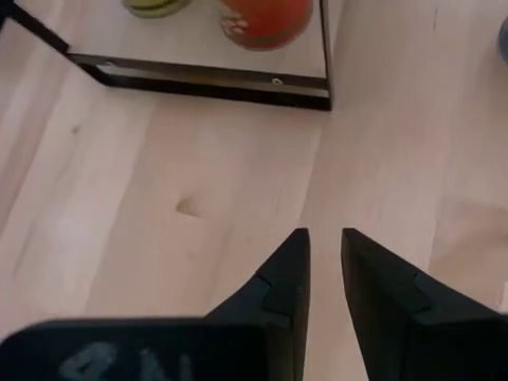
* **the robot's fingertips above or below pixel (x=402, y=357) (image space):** above
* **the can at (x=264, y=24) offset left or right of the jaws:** left 1.2 inches
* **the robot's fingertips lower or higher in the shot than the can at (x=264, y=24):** lower
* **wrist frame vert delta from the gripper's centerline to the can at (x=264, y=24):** up 3.0 inches
